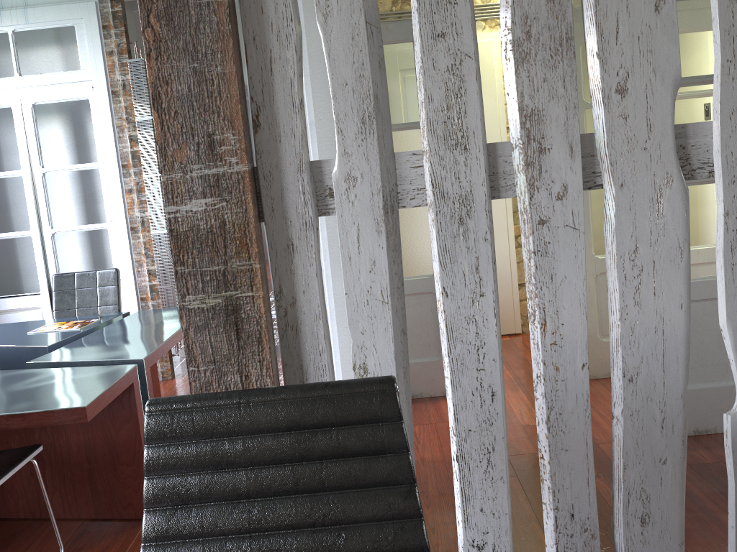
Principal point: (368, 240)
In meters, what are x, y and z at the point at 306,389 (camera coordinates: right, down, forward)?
(-0.10, 0.24, 1.04)

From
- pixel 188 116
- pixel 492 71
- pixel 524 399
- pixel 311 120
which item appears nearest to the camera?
pixel 188 116

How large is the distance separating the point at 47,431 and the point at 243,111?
6.91ft

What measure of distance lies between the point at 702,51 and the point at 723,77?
170 inches

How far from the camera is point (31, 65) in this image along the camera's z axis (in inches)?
188

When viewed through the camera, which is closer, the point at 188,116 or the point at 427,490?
the point at 188,116

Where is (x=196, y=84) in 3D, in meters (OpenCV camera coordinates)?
(-0.34, -0.31, 1.26)

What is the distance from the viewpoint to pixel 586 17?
1.30m

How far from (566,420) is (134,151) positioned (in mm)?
3854

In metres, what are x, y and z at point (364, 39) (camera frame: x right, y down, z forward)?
(-0.01, -0.41, 1.30)

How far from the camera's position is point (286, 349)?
1363 mm

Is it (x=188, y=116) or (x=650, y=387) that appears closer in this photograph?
(x=188, y=116)

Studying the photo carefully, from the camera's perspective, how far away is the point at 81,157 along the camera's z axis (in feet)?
15.9

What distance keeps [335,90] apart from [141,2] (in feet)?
1.36

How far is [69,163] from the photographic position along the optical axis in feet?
15.9

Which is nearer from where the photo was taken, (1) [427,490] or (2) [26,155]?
(1) [427,490]

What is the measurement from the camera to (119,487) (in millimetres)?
2684

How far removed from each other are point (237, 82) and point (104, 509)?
2.23 m

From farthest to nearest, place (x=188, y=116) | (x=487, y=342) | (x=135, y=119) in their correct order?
(x=135, y=119) > (x=487, y=342) > (x=188, y=116)

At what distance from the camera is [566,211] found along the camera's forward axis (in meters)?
1.33

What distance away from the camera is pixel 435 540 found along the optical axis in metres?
2.33

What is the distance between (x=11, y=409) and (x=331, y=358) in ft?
4.88

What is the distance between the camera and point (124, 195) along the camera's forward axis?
451 cm
